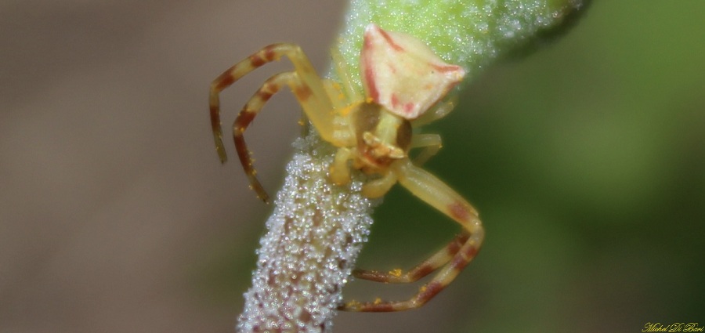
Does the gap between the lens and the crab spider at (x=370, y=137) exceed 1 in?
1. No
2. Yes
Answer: 2
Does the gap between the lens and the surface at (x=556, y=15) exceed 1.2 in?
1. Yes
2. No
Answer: 1
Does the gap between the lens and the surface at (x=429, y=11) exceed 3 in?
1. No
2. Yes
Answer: 1
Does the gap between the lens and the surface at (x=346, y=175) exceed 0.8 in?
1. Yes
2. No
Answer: 1
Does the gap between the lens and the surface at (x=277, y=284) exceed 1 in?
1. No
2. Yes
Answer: 2
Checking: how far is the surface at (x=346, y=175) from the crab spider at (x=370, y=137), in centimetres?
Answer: 0.4 cm.
